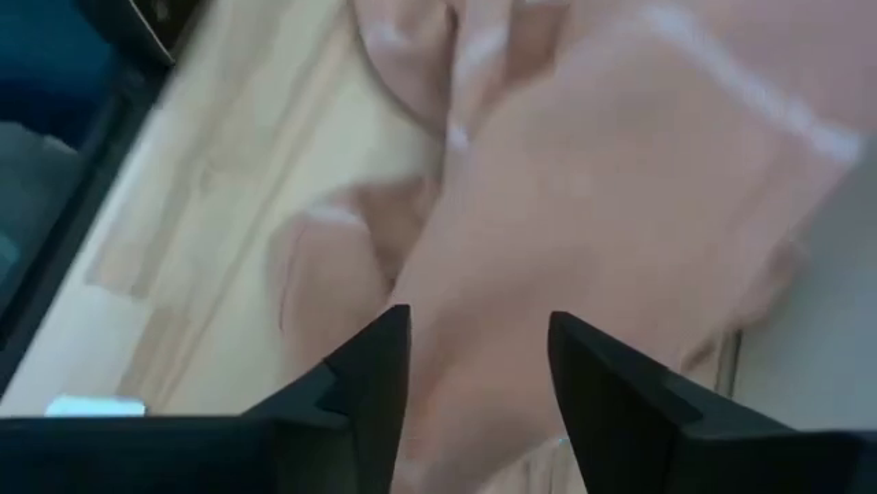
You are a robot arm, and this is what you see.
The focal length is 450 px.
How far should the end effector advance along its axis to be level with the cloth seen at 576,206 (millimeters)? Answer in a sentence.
In the pointing direction, the distance still to close between the jaws and the cloth seen at 576,206 is 68 mm.

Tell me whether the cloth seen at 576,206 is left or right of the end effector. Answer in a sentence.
To center on the cloth seen at 576,206, the arm must translate right.

